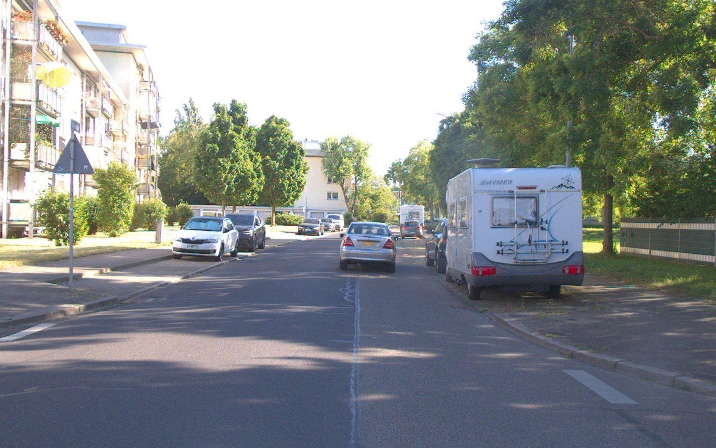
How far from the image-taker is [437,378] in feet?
21.9

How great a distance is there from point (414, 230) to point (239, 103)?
854 inches

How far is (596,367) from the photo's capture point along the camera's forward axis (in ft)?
24.9

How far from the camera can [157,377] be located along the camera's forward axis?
21.1ft

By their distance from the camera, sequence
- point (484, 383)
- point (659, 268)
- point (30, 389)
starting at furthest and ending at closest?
point (659, 268) → point (484, 383) → point (30, 389)

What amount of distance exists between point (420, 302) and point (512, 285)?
1868mm

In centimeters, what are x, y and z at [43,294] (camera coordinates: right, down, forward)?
(-579, 123, 1253)

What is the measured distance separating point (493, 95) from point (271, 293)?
14.9 meters

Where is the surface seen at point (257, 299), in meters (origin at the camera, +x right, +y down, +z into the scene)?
(-1.88, 1.33, 12.68)

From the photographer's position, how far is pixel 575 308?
1250 cm

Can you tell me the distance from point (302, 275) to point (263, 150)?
5470 cm

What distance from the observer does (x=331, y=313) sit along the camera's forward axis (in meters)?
11.0

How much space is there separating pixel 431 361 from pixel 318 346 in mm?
1398

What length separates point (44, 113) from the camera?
34.6 m

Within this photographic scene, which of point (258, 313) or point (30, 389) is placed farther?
point (258, 313)

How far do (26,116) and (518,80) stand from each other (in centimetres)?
2285

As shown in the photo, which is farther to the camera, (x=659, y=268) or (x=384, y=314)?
(x=659, y=268)

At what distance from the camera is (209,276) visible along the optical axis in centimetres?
1774

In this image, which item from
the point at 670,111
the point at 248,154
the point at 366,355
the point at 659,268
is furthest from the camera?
the point at 248,154

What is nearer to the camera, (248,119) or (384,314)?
(384,314)

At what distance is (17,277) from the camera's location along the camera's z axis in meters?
14.6

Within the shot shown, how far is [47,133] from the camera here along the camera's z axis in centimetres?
3712

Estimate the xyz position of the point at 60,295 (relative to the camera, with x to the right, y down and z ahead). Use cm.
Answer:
(-545, 124, 1246)
